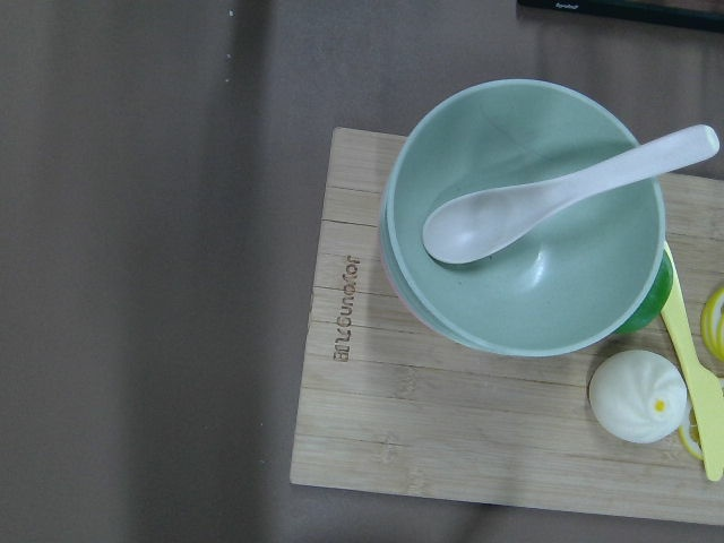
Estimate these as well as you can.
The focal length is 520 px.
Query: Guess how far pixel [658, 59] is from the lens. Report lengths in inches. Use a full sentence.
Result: Looking through the camera, pixel [658, 59] is about 14.7 in away.
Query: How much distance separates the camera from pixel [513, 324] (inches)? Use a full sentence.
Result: In camera coordinates, pixel [513, 324] has a depth of 11.0 in.
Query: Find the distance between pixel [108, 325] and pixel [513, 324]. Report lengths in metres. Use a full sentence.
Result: In the real scene, pixel [108, 325] and pixel [513, 324] are separated by 0.261 m, point to point.
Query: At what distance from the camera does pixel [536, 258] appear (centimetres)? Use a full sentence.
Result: The distance from the camera to pixel [536, 258] is 30.6 cm.
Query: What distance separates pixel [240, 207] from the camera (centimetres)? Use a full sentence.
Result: Relative to the camera, pixel [240, 207] sits at a depth of 35.7 cm.
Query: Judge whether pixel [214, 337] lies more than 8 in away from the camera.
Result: yes
